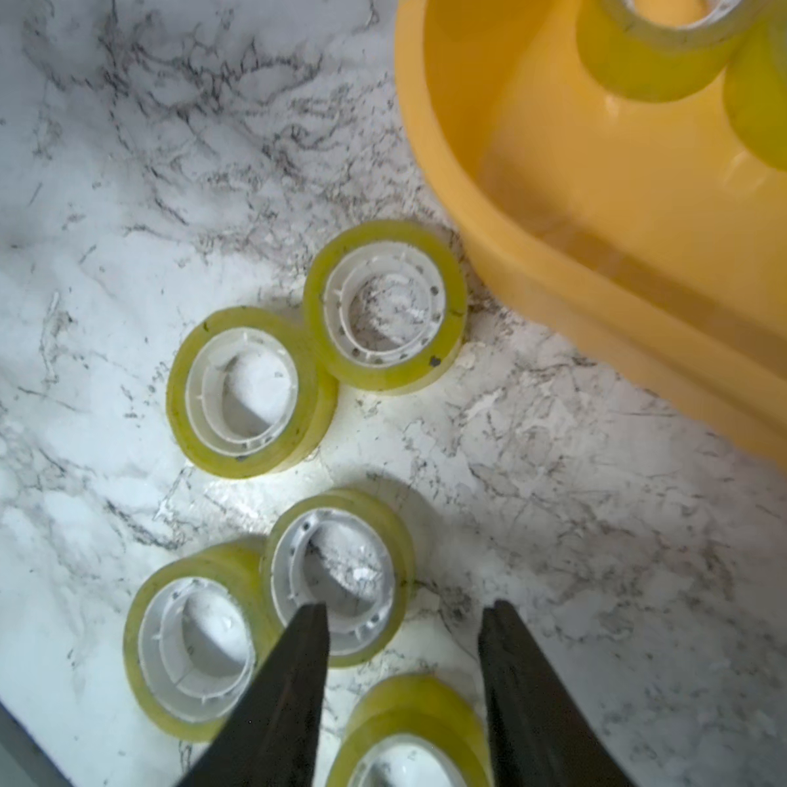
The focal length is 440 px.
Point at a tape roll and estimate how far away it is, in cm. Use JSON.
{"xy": [387, 269], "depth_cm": 14.0}
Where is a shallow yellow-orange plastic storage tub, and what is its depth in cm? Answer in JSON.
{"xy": [631, 231], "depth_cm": 13.5}
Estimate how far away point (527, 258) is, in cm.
7.4
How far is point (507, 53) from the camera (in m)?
0.131
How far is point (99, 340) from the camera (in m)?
0.161
